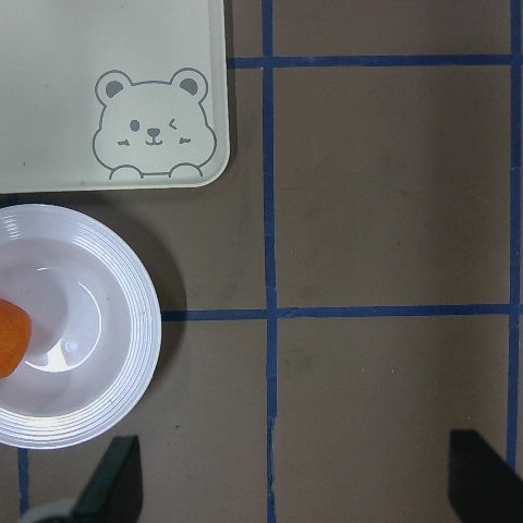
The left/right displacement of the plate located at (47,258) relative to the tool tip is 20.6 centimetres to the left.
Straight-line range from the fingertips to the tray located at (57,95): 42.3 centimetres.
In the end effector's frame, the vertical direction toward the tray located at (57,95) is up.
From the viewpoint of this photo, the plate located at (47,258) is 46.9 centimetres away.
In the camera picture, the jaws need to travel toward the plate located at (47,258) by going up.
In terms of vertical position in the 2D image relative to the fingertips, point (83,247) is further up.
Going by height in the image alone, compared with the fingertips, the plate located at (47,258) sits higher.
